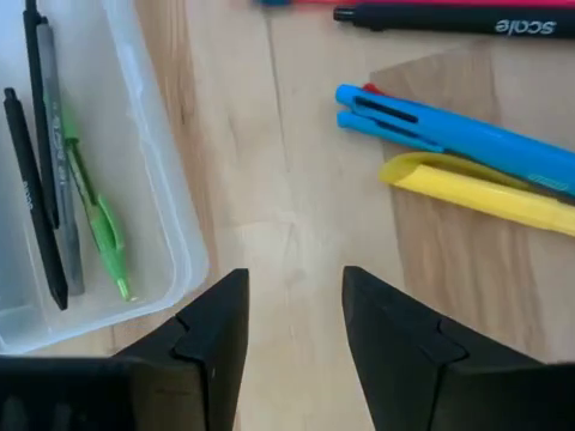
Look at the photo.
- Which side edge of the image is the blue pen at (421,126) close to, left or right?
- Right.
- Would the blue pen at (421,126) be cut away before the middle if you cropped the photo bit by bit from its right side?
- Yes.
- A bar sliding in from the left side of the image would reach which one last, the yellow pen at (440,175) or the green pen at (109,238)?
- The yellow pen.
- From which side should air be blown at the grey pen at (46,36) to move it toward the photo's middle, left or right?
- Left.
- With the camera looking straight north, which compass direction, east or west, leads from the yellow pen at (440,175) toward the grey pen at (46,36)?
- West.
